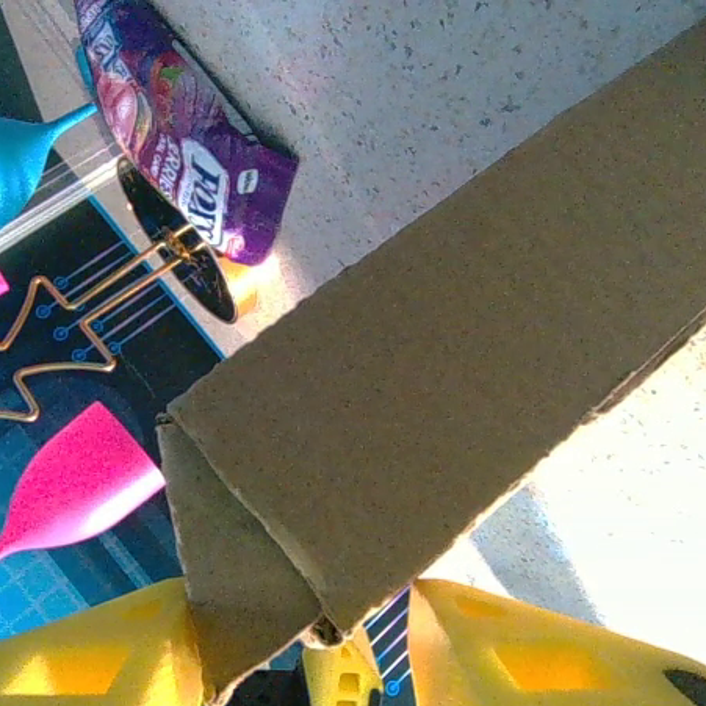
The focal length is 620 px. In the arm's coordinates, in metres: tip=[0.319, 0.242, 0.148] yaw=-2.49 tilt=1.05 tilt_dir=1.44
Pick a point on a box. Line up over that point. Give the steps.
Box: pixel (501, 346)
Spot straight below the gripper: right of the picture
Error right in the picture ≈ -0.008 m
Error up in the picture ≈ 0.020 m
Picture right, in the arm's axes = (cos(yaw), sin(yaw)) = (cos(-2.49), sin(-2.49)) = (-0.795, -0.606)
Picture up, in the arm's axes = (-sin(yaw), cos(yaw)) = (0.606, -0.795)
Move = error right × picture right + error up × picture up = -0.008 × (-0.795, -0.606) + 0.020 × (0.606, -0.795) = (0.018, -0.011) m
New position = tip + move = (0.319, 0.242) + (0.018, -0.011) = (0.337, 0.231) m
Length of the move = √(0.018² + (-0.011)²) = 0.021 m
Lined up before the move (within 0.02 m)? 0.021 ≥ 0.02, so no
